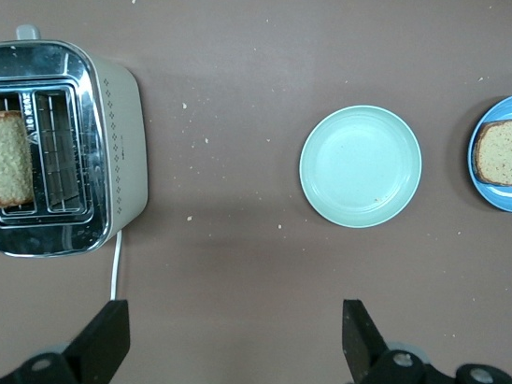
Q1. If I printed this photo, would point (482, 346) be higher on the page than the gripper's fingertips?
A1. No.

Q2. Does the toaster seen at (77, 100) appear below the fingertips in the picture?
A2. No.

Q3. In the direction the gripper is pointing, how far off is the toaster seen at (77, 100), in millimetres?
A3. Approximately 248mm.

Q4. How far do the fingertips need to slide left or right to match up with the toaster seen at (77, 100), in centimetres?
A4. Estimate: 19.4cm to the left.

